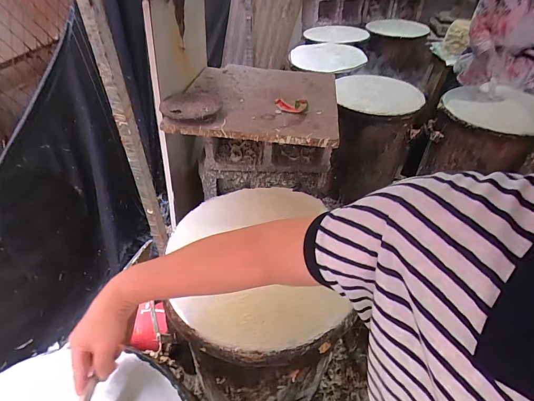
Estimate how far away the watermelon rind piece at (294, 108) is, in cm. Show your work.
Endpoints: (275, 104), (308, 106)
Physical size ≈ 8.4 cm
Size in pixels = √((308 − 275)² + (106 − 104)²) = 33 px
Focal length ≈ 320 px
Depth = focal length × physical size / size in pixels = 320 × 8.4 / 33 = 81.5 cm
